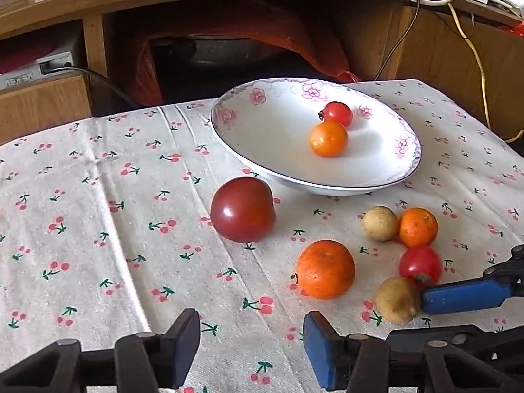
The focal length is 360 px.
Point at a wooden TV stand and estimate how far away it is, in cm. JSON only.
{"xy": [6, 17], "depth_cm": 22.6}
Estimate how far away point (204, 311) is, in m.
0.20
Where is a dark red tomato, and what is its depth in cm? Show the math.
Pixel: (242, 208)
Opposite edges: (237, 177), (247, 243)
Size in pixels = √((247 - 237)² + (243 - 177)²) = 67 px
Real size ≈ 4.1 cm
Distance from the camera = focal length × real size / size in pixels = 360 × 4.1 / 67 = 22.0 cm
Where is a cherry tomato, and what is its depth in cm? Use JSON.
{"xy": [338, 113], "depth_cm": 32.3}
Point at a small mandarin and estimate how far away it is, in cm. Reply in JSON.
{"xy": [418, 227], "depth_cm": 23.4}
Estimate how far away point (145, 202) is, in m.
0.26
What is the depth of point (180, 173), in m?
0.28
